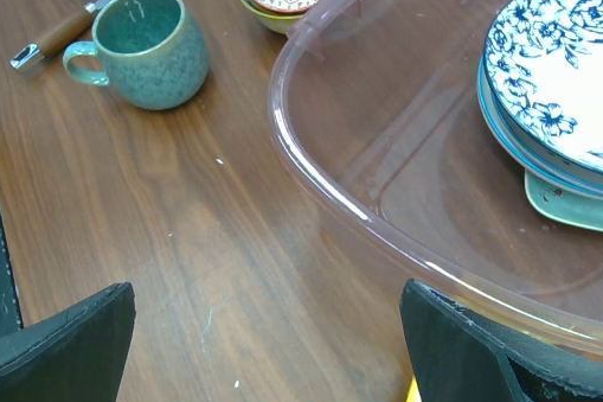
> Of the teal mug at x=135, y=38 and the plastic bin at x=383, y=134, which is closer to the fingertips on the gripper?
The plastic bin.
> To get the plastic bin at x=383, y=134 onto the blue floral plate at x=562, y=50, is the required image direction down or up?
Up.
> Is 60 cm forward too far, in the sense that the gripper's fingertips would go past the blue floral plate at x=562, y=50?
Yes.
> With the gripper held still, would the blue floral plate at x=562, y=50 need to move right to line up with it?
No.
